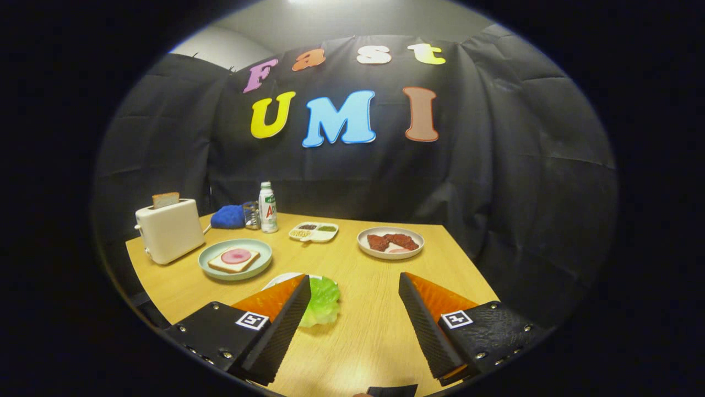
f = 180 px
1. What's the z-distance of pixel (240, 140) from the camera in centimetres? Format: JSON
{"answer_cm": 84.6}
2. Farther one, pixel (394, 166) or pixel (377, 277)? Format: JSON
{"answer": "pixel (394, 166)"}
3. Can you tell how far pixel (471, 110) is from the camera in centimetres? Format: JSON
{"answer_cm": 45.9}
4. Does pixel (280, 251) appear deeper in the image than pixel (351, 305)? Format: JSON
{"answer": true}
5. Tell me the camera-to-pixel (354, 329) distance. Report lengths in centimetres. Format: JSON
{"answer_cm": 18.6}
